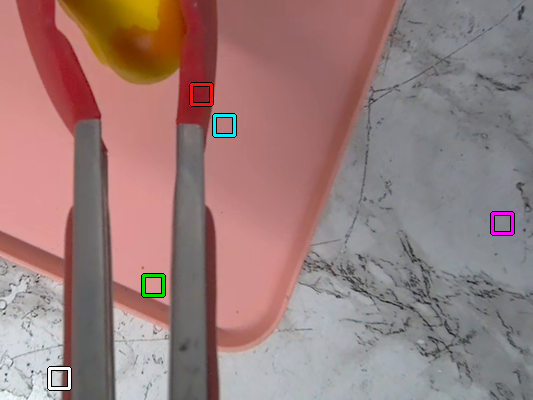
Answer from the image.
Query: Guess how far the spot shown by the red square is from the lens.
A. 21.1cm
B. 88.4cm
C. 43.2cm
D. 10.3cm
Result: D. 10.3cm
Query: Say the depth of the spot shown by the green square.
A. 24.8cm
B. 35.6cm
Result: A. 24.8cm
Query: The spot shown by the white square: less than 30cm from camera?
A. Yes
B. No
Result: A. Yes
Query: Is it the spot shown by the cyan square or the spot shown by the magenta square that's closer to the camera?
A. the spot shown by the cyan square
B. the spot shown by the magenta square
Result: A. the spot shown by the cyan square
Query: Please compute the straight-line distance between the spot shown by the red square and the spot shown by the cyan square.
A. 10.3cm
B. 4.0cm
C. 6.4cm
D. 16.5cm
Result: D. 16.5cm
